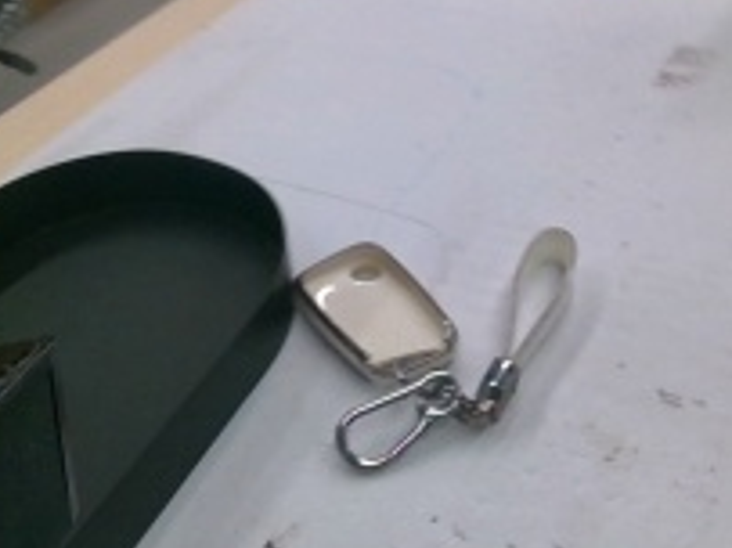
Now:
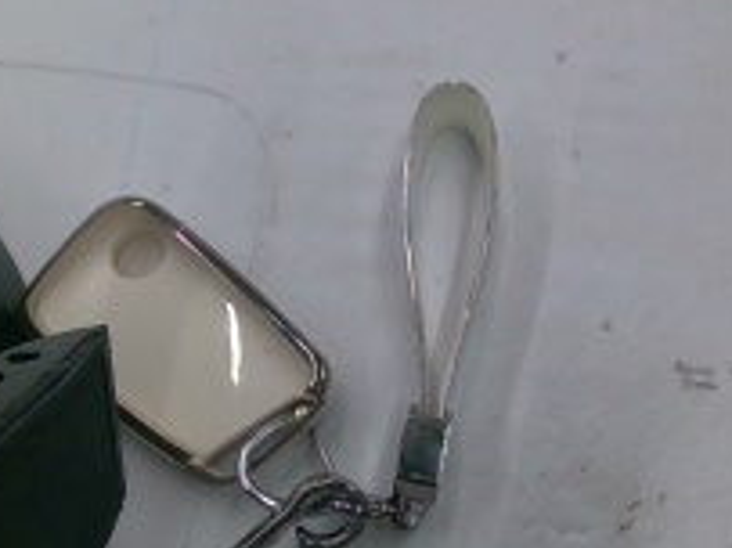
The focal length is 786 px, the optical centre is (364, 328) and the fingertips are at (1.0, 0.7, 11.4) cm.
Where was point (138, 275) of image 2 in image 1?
[363, 281]
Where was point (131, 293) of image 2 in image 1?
[357, 287]
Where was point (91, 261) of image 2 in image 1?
[339, 270]
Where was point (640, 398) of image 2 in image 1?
[633, 401]
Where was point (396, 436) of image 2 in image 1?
[486, 372]
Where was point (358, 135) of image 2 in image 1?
[500, 256]
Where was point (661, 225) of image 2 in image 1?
[665, 326]
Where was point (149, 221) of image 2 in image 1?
[378, 259]
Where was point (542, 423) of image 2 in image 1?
[572, 400]
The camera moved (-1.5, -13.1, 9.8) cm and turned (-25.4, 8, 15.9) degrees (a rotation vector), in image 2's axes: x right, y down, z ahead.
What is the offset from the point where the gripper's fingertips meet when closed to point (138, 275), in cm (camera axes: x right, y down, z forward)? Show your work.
Match in image 1: (363, 281)
Lens distortion: small
With the camera's turn undone = (363, 281) rotated by (25.4, -8, -15.9) degrees = (176, -84)
Disparity in y = -84 − 275 = -359 px
Pixels from centre = -84 − 328 = -412 px
Depth = (focal length × move down − pixels from centre × move ahead) / disparity = (786 × (-13.1) − (-412) × 9.8) / (-359) = (-10296.6 − (-4037.6)) / (-359) = -6259 / (-359) = 17.4 cm
Right of the camera = (x − centre x) × depth / focal length = (138 − 364) × 17.4 / 786 = -5.0 cm
Down from the camera = (y − centre y) × depth / focal length = (275 − 328) × 17.4 / 786 = -1.2 cm
From the fingertips = (right, down, depth) − fingertips = (-5.0, -1.2, 17.4) − (1.0, 0.7, 11.4) = (-6.0, -1.9, 6.0) cm
Between the fingers? no
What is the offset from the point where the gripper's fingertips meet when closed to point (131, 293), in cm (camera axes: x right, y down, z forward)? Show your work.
Match in image 1: (357, 287)
Lens distortion: small
With the camera's turn undone = (357, 287) rotated by (25.4, -8, -15.9) degrees = (171, -74)
Disparity in y = -74 − 293 = -367 px
Pixels from centre = -74 − 328 = -402 px
Depth = (focal length × move down − pixels from centre × move ahead) / disparity = (786 × (-13.1) − (-402) × 9.8) / (-367) = (-10296.6 − (-3939.6)) / (-367) = -6357 / (-367) = 17.3 cm
Right of the camera = (x − centre x) × depth / focal length = (131 − 364) × 17.3 / 786 = -5.1 cm
Down from the camera = (y − centre y) × depth / focal length = (293 − 328) × 17.3 / 786 = -0.8 cm
From the fingertips = (right, down, depth) − fingertips = (-5.1, -0.8, 17.3) − (1.0, 0.7, 11.4) = (-6.1, -1.5, 5.9) cm
Between the fingers? no
